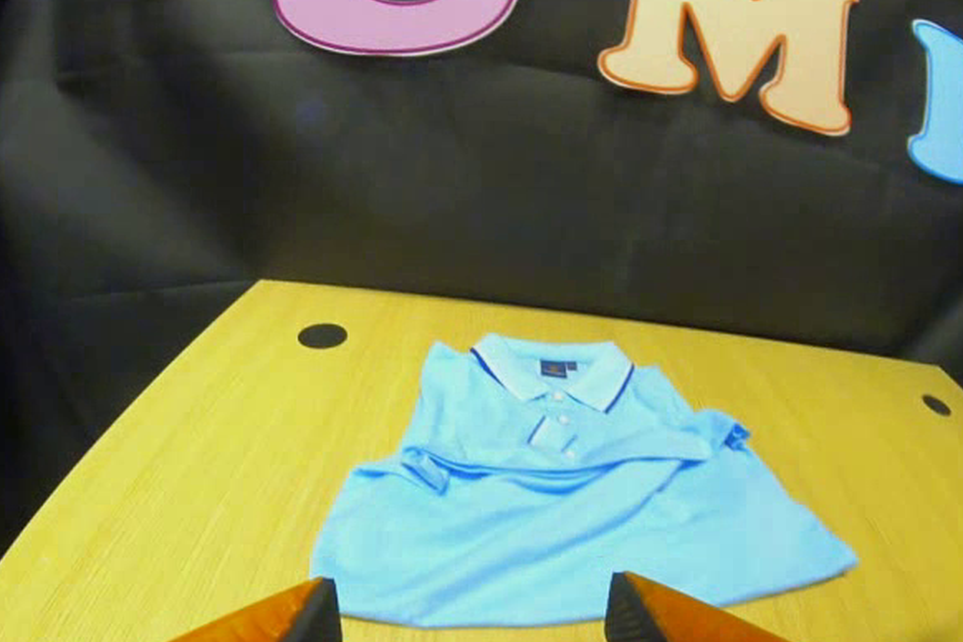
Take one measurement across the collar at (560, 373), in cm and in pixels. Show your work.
Actual size ≈ 14.5 cm
Edges: (484, 368), (627, 378)
Size in the image = sqrt((627 - 484)^2 + (378 - 368)^2) = 143 px
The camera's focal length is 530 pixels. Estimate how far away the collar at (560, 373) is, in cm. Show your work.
Distance from the camera = focal length * actual size / size in the image = 530 * 14.5 / 143 = 53.7 cm
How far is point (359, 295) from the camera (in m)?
0.624
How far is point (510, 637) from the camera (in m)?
0.267
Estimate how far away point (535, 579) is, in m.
0.303
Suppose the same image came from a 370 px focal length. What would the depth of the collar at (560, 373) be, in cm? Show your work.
Distance from the camera = focal length * actual size / size in the image = 370 * 14.5 / 143 = 37.5 cm
